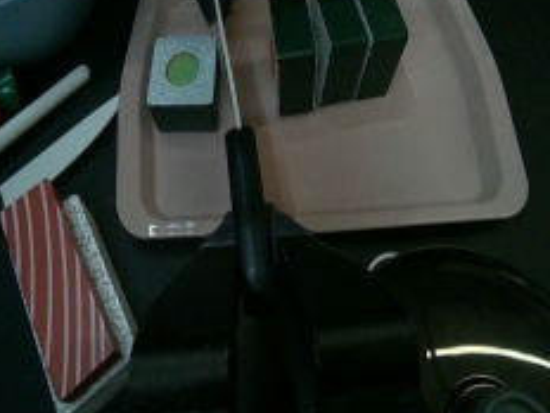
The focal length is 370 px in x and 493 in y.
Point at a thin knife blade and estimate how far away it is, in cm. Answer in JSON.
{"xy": [62, 153], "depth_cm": 22.0}
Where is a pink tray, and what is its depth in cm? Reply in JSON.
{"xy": [442, 145], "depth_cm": 21.8}
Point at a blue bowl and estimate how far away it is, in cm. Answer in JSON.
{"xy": [34, 22], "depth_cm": 21.7}
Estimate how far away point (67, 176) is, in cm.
22.0
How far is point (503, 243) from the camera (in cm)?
19.9
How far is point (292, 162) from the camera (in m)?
0.218
